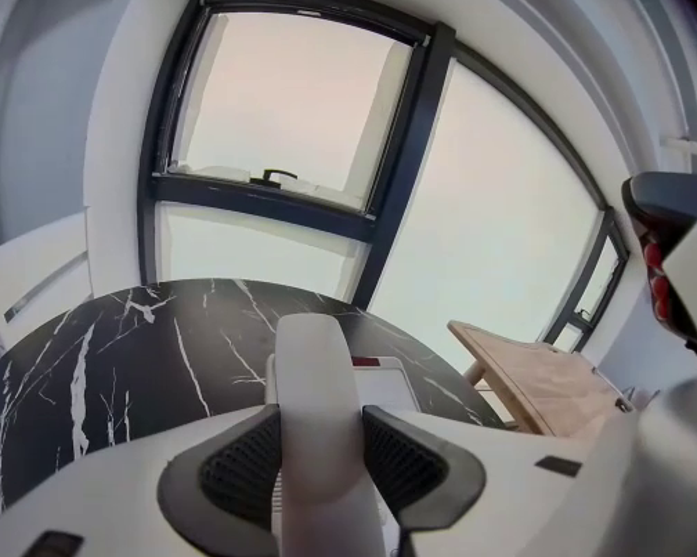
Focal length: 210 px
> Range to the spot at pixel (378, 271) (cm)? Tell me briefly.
About 81.4 cm.
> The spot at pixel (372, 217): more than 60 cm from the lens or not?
Yep
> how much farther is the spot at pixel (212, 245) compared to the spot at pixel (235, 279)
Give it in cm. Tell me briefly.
29.0 cm.
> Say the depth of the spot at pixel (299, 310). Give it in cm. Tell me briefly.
43.1 cm or so.
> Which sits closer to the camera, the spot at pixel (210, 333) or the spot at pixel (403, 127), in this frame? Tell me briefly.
Looks like the spot at pixel (210, 333).
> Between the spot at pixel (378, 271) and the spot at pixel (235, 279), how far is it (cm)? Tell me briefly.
Around 52.4 cm.
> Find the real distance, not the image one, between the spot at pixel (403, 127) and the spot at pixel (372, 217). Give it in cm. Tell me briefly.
Best guess: 34.3 cm.
